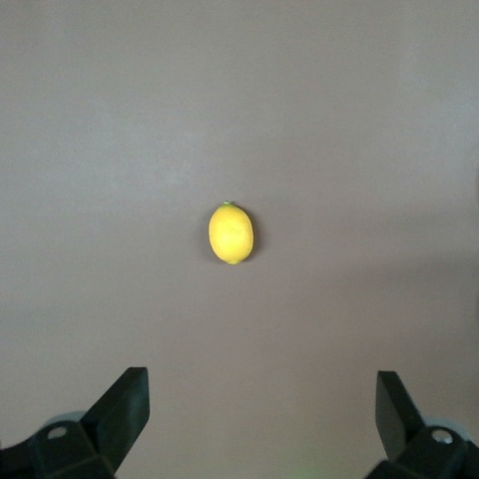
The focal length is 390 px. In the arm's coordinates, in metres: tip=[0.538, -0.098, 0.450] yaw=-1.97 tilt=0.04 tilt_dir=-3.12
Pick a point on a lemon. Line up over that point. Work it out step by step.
Lemon: pixel (230, 224)
Going straight down, the gripper lands at: (276, 249)
Gap right in the picture ≈ -0.064 m
Gap up in the picture ≈ 0.044 m
Picture right, in the arm's axes = (cos(yaw), sin(yaw)) = (cos(-1.97), sin(-1.97)) = (-0.389, -0.921)
Picture up, in the arm's axes = (-sin(yaw), cos(yaw)) = (0.921, -0.389)
Move = gap right × picture right + gap up × picture up = -0.064 × (-0.389, -0.921) + 0.044 × (0.921, -0.389) = (0.065, 0.042) m
Target = tip + move = (0.538, -0.098) + (0.065, 0.042) = (0.603, -0.056) m
Length of the move = √(0.065² + 0.042²) = 0.077 m
Lined up already (within 0.02 m)? 0.077 ≥ 0.02, so no
